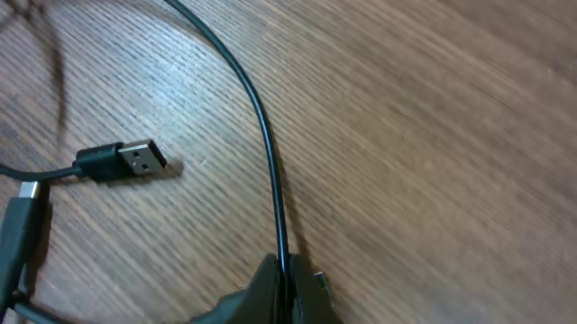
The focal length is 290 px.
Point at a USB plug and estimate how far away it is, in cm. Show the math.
Location: (111, 162)
Opposite edges: (79, 168), (160, 153)
Size in pixels = √((160 − 79)² + (168 − 153)²) = 82 px
Physical size ≈ 3.1 cm
Distance from the camera = focal length × physical size ÷ size in pixels = 290 × 3.1 ÷ 82 = 11.0 cm
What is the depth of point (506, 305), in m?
0.100
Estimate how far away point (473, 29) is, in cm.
12.0
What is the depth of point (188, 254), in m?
0.109
